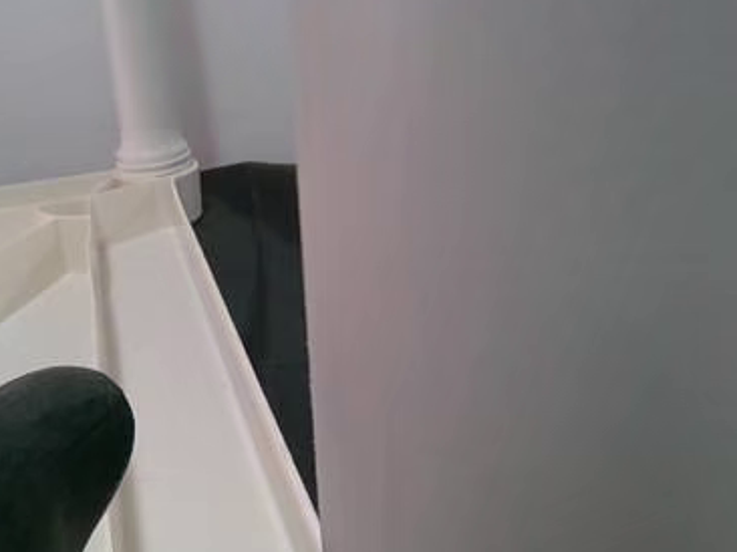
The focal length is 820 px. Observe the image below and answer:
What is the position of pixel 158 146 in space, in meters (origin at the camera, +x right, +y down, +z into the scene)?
(-0.135, -0.083, 0.513)

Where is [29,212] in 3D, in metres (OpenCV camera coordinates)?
(-0.168, -0.032, 0.390)

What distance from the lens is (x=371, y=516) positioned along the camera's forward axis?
0.209 ft

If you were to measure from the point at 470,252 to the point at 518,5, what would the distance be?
0.051 feet

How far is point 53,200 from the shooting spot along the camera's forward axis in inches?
16.09

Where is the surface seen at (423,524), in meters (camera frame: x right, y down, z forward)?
(0.004, 0.019, 0.061)

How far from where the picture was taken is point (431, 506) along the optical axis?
0.060 metres

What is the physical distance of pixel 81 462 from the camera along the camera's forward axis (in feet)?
0.256

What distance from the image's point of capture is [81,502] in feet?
0.254

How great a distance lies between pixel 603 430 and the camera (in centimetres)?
5.6

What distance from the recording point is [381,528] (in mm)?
63

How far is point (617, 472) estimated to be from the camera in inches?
2.24

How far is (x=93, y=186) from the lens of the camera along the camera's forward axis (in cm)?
45.4
